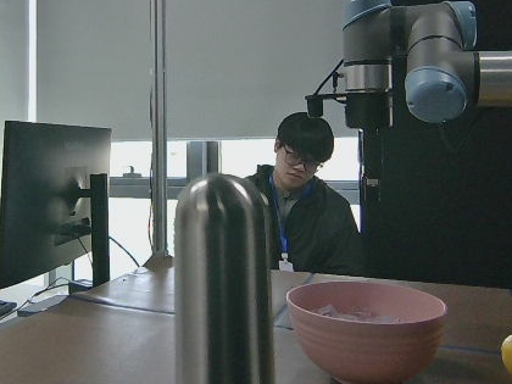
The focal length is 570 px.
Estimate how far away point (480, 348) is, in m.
0.820
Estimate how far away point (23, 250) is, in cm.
112.8
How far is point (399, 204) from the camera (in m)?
2.093
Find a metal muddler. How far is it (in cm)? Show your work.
Position in the image: (224, 367)
Endpoints: (176, 294), (268, 293)
Apparent size = √((268 − 176)² + (294 − 293)²) = 92 px
Actual size ≈ 2.0 cm
Depth = focal length × actual size ÷ apparent size = 570 × 2.0 ÷ 92 = 12.4 cm
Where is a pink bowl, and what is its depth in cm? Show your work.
Position in the image: (376, 352)
Endpoints: (296, 335), (441, 335)
Apparent size = 441 − 296 = 145 px
Actual size ≈ 16.6 cm
Depth = focal length × actual size ÷ apparent size = 570 × 16.6 ÷ 145 = 65.3 cm
